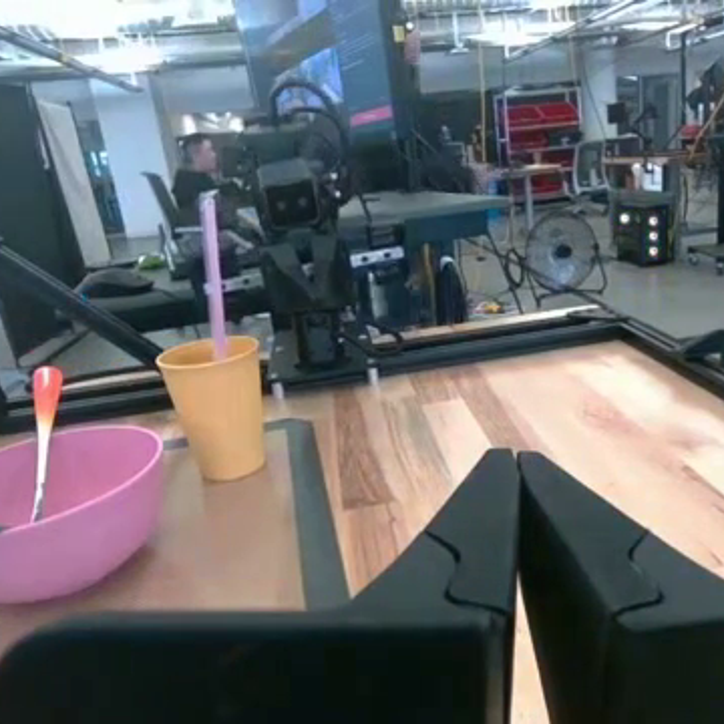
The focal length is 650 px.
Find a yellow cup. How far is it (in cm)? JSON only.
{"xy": [214, 389], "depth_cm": 50.0}
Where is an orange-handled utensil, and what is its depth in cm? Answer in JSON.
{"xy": [47, 379], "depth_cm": 48.6}
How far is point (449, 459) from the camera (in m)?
0.535
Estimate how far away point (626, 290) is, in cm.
441.5
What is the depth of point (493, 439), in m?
0.564
